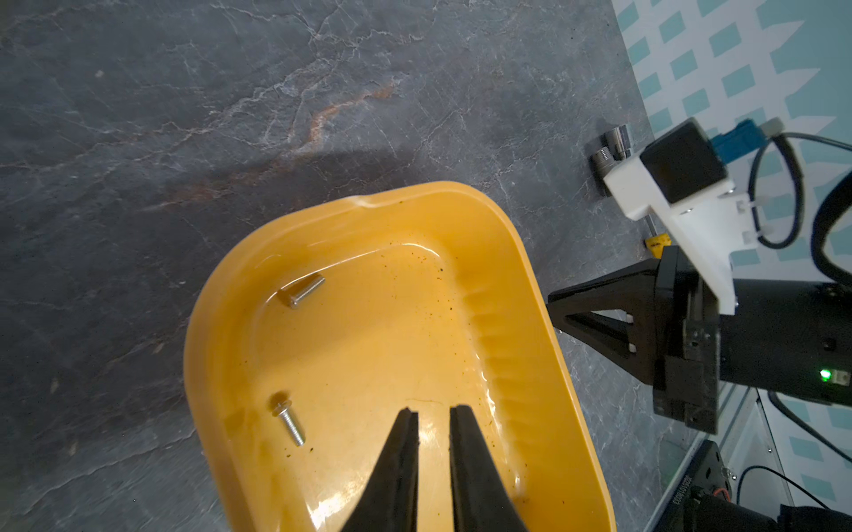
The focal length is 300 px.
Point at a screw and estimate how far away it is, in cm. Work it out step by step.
Position in the image: (282, 411)
Edges: (280, 402), (297, 446)
Apparent size = √((297 - 280)² + (446 - 402)²) = 47 px
Physical size ≈ 2.4 cm
Distance = focal length · physical size / apparent size = 300 · 2.4 / 47 = 15.3 cm
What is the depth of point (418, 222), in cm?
19.0
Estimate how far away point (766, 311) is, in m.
0.161
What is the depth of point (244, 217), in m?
0.166
